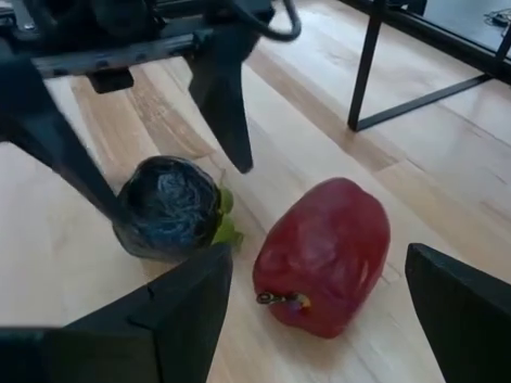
**Question:** Figure out whether the dark purple fruit at (166,206) lies left or right of the hand.
**Answer:** Left.

**Question:** How far forward, along the gripper's axis, is the dark purple fruit at (166,206) from the tips of the jaws, in cm?
**Answer:** 7.1 centimetres.

**Question:** How far away along the pointing direction is the large red fruit at (326,255) from the gripper fingertips, in cm?
**Answer:** 4.4 centimetres.

**Question:** How far do I shift left or right to line up with the large red fruit at (326,255), in cm?
**Answer:** Right: 0.6 centimetres.

